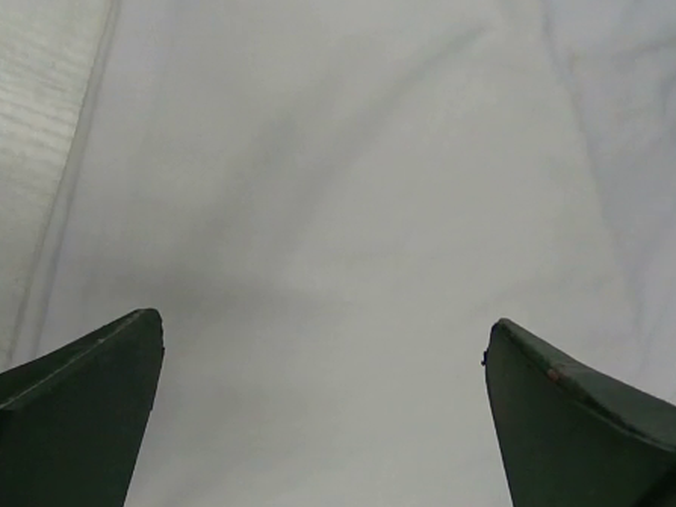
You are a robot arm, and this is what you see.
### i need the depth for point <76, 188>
207 millimeters.

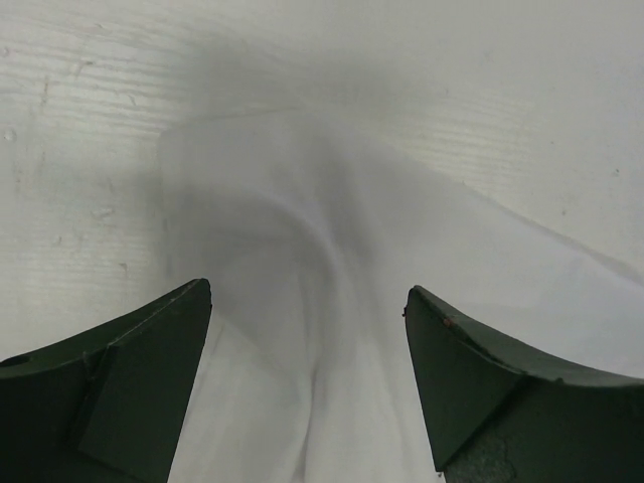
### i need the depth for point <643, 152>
228 millimeters.

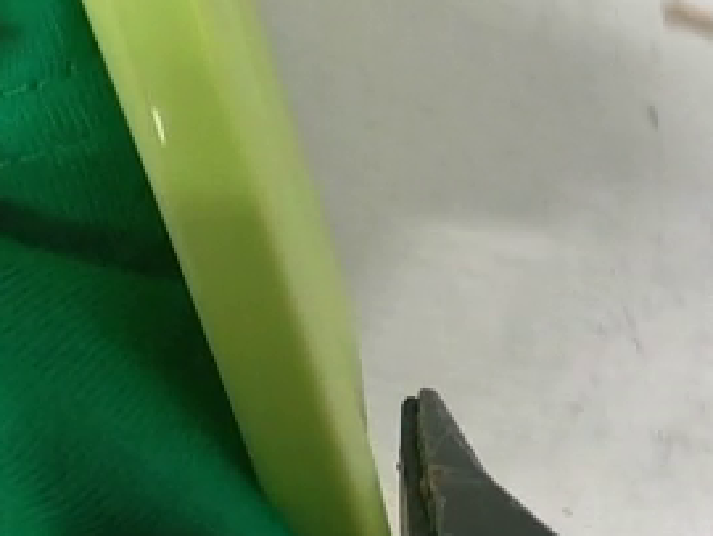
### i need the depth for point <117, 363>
101 millimeters.

